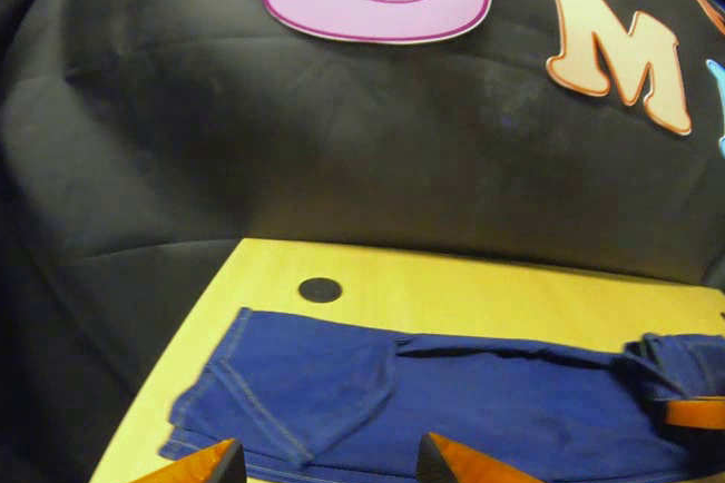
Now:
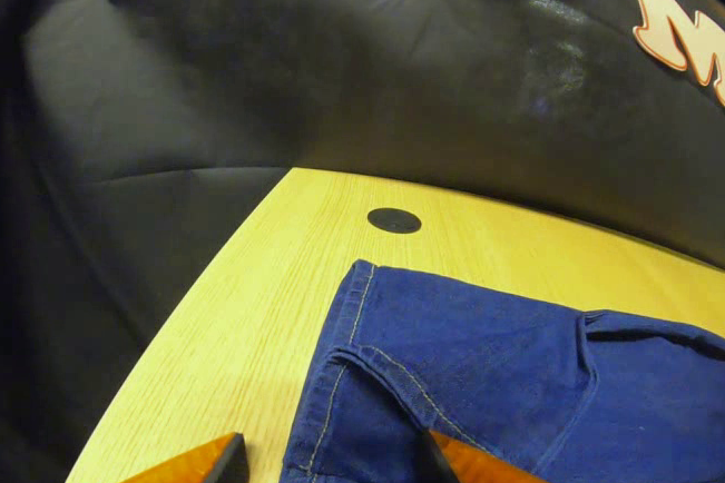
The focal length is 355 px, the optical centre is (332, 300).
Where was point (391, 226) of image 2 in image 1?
[316, 296]
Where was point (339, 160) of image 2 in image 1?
[281, 230]
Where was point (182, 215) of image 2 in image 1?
[154, 284]
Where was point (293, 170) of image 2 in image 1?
[244, 241]
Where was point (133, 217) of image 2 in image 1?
[113, 286]
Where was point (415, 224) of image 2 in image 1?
[338, 292]
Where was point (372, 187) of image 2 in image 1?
[309, 255]
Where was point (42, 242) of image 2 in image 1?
[37, 308]
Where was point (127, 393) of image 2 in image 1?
[122, 442]
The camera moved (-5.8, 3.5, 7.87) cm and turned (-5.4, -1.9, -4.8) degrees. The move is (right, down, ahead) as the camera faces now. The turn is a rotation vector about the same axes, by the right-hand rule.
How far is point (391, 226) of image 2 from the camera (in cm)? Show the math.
Same point in image 1: (316, 296)
Lens distortion: too large to triangulate
Depth ≈ 34.0 cm
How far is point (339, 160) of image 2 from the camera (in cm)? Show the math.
Same point in image 1: (281, 230)
Lens distortion: too large to triangulate
Depth ≈ 43.2 cm
